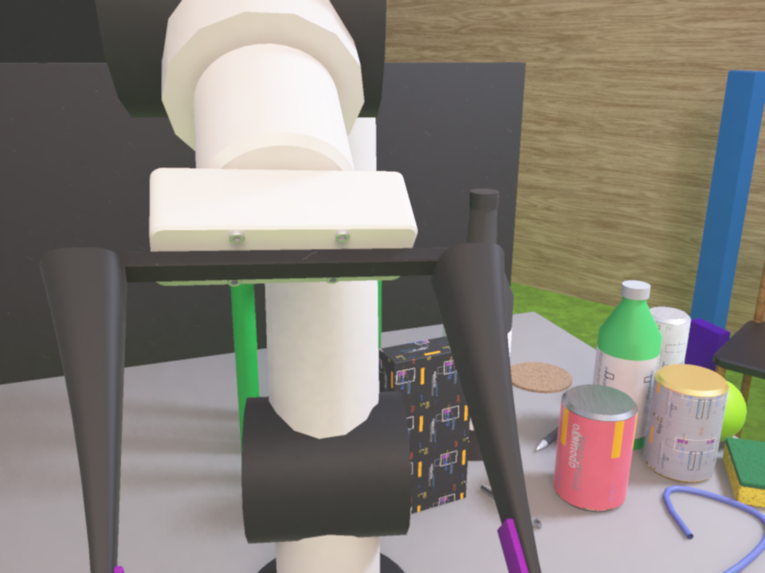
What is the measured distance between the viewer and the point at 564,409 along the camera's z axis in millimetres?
715

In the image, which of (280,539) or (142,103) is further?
(280,539)

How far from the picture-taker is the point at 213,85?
0.257 m

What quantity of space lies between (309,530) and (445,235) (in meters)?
0.843

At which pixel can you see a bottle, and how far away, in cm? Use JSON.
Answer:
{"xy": [630, 352], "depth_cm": 79.4}

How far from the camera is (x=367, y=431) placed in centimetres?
48.9

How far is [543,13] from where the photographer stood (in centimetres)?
370.4

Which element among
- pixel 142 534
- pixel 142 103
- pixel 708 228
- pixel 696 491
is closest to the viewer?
pixel 142 103

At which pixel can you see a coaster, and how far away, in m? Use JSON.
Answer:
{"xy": [540, 377], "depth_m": 1.006}

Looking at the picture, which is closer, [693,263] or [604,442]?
[604,442]

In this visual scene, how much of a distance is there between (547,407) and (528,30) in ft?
10.718

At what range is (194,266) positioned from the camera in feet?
0.739

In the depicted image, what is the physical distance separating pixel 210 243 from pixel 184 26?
0.094m

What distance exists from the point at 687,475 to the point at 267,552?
1.464ft

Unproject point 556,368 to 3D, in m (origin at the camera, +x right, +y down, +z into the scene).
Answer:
(0.251, 0.119, 1.033)

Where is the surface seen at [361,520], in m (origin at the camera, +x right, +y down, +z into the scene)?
(-0.014, 0.159, 0.487)

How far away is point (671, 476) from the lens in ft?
2.535

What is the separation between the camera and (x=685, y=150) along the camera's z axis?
3.411 meters

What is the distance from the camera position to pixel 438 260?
246 mm
